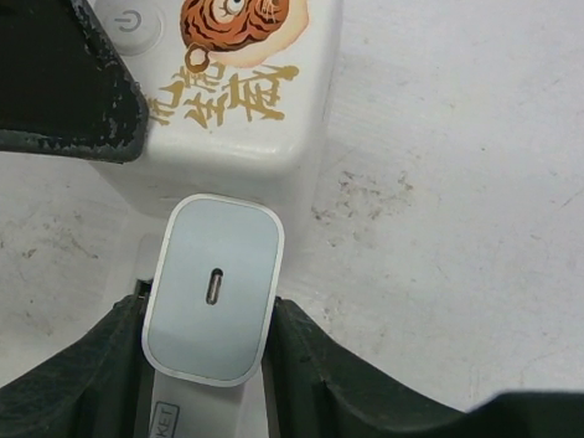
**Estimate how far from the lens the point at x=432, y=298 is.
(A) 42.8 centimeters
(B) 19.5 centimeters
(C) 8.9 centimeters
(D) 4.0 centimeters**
(B)

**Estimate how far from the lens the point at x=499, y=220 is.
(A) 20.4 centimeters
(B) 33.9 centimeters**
(A)

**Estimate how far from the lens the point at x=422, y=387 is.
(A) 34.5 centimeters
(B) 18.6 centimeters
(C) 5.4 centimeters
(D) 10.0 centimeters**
(B)

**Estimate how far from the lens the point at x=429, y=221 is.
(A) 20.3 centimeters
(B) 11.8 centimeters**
(A)

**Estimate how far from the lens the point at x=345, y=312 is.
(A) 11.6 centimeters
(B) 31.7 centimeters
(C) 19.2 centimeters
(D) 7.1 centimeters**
(C)

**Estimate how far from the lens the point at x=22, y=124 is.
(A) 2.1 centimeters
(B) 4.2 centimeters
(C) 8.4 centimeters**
(C)

